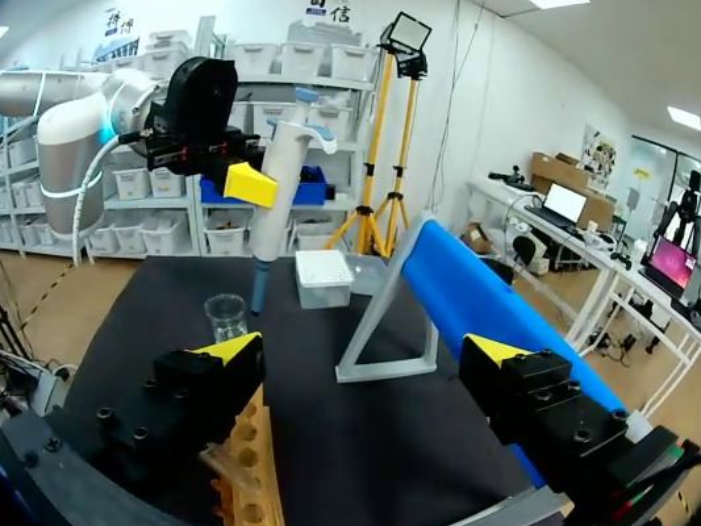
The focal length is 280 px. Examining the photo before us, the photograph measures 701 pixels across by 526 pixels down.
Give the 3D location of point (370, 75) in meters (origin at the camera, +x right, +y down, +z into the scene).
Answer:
(0.115, -1.212, 1.506)

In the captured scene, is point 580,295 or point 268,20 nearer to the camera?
point 268,20

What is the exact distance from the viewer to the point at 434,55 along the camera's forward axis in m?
1.871

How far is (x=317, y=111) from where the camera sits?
151.5 cm

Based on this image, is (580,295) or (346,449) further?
(580,295)

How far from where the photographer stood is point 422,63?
143.9 centimetres

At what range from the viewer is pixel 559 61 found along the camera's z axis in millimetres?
1952

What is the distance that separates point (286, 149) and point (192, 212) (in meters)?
1.863

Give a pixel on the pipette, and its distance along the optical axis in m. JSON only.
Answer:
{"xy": [283, 184], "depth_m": 0.196}

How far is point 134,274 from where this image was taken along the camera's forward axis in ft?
1.794

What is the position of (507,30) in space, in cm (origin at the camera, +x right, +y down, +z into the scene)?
(160.8, -238.4, 176.3)

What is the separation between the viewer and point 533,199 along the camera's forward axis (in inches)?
69.27

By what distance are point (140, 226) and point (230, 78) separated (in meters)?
2.023

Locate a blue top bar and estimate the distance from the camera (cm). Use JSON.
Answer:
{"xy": [464, 289], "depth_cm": 20.9}

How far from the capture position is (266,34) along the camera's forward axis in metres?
1.559

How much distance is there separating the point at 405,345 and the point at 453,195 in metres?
2.462

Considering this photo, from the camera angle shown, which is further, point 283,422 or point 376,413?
point 376,413

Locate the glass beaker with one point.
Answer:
(225, 317)

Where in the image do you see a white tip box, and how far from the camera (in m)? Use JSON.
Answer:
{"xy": [326, 275], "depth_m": 0.547}

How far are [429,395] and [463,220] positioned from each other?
2.702 m

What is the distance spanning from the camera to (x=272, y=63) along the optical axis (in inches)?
56.96
